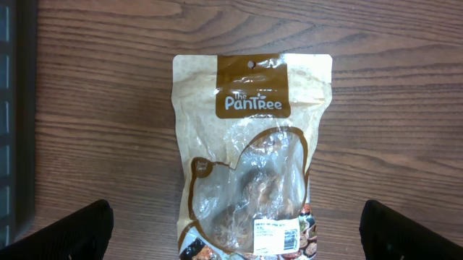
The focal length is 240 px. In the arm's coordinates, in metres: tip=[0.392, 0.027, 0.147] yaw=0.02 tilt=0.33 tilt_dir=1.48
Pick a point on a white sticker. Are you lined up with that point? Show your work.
White sticker: pixel (277, 235)
Going straight down, the gripper lands at: (226, 148)
Error right in the image ≈ 0.052 m
Error up in the image ≈ -0.088 m
Image right, in the arm's axes = (cos(yaw), sin(yaw)) = (cos(0.02), sin(0.02)) = (1.000, 0.020)
Image up, in the arm's axes = (-sin(yaw), cos(yaw)) = (-0.020, 1.000)
Move = error right × image right + error up × image up = 0.052 × (1.000, 0.020) + (-0.088) × (-0.020, 1.000) = (0.054, -0.087) m
New position = tip + move = (0.392, 0.027) + (0.054, -0.087) = (0.446, -0.060) m
Length of the move = √(0.054² + (-0.087)²) = 0.102 m
Lined up (within 0.02 m)? 0.102 ≥ 0.02, so no
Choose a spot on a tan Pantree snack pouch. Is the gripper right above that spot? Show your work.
Tan Pantree snack pouch: pixel (251, 100)
Going straight down, the gripper lands at: (226, 148)
Error right in the image ≈ 0.023 m
Error up in the image ≈ 0.046 m
Image right, in the arm's axes = (cos(yaw), sin(yaw)) = (cos(0.02), sin(0.02)) = (1.000, 0.020)
Image up, in the arm's axes = (-sin(yaw), cos(yaw)) = (-0.020, 1.000)
Move = error right × image right + error up × image up = 0.023 × (1.000, 0.020) + 0.046 × (-0.020, 1.000) = (0.022, 0.046) m
New position = tip + move = (0.392, 0.027) + (0.022, 0.046) = (0.414, 0.073) m
Length of the move = √(0.022² + 0.046²) = 0.051 m
Lined up (within 0.02 m)? 0.051 ≥ 0.02, so no
